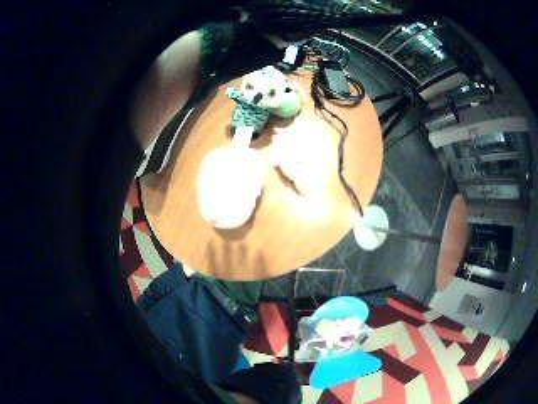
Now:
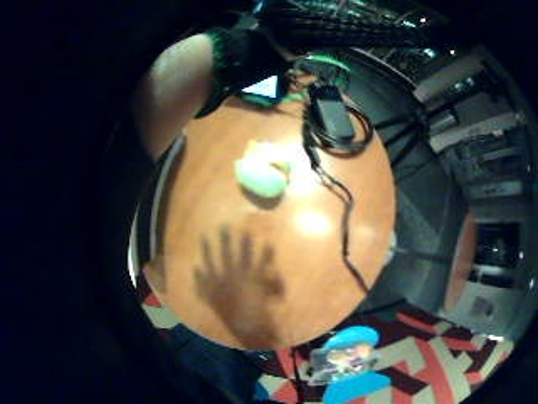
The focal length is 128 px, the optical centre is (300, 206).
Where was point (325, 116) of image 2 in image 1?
[329, 78]
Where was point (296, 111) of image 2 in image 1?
[307, 75]
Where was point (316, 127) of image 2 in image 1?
[322, 83]
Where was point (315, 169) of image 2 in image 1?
[319, 108]
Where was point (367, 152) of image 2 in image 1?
[359, 107]
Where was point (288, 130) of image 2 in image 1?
[300, 85]
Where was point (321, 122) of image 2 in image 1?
[326, 81]
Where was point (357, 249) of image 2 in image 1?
[351, 171]
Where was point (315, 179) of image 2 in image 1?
[318, 116]
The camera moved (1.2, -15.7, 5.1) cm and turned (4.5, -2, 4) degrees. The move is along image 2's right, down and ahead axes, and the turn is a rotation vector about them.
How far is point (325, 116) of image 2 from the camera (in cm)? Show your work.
Match in image 1: (329, 78)
Lens distortion: too large to triangulate
Depth ≈ 21.0 cm
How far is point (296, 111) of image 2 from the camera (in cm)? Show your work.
Match in image 1: (307, 75)
Lens distortion: too large to triangulate
Depth ≈ 23.8 cm
